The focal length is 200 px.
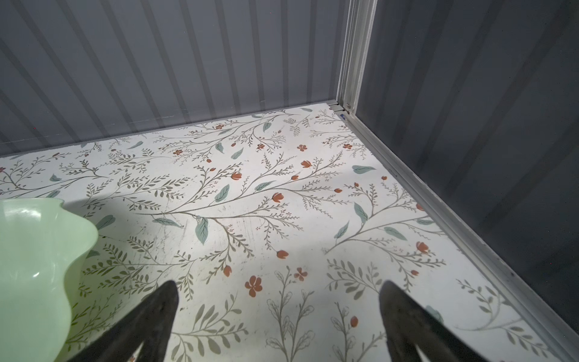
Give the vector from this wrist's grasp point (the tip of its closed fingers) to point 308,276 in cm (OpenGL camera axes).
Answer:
(2.8, -3.9, -10.0)

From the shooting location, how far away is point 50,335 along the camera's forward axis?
0.169m

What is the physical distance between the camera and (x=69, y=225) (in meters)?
0.174

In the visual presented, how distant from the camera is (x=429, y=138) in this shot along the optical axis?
303 millimetres

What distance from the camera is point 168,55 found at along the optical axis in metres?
0.369

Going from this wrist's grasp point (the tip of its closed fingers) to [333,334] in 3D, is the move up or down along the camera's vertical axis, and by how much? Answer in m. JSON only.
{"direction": "down", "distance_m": 0.068}

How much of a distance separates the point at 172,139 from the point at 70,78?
199 mm

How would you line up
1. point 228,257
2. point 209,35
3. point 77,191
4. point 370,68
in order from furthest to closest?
point 370,68 → point 209,35 → point 77,191 → point 228,257

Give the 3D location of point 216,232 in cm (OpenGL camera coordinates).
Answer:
(-7.3, -6.1, -23.4)

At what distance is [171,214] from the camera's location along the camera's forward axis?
25.6 centimetres

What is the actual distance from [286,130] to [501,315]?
32.7 centimetres

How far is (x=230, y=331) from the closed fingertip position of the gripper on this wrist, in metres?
0.109

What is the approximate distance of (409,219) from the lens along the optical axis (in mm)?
232

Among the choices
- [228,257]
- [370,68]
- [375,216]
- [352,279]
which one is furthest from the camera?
[370,68]

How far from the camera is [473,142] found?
24.6cm

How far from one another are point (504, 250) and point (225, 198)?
33.6 centimetres

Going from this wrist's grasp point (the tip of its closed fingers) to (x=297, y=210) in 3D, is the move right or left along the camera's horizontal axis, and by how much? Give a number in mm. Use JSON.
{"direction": "right", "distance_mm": 22}

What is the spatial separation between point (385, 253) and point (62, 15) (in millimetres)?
543

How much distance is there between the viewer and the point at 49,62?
33.8cm

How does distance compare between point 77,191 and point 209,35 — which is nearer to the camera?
point 77,191

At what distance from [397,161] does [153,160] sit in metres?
0.418

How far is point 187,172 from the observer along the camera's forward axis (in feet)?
1.019

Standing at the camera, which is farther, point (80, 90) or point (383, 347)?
point (80, 90)

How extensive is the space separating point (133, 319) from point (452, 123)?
358 mm

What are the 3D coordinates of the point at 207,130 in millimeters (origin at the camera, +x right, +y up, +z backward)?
(-139, 83, -392)

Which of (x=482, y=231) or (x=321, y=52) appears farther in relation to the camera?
(x=321, y=52)

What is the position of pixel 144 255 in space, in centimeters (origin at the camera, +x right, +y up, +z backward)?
(-14.6, -7.9, -21.9)
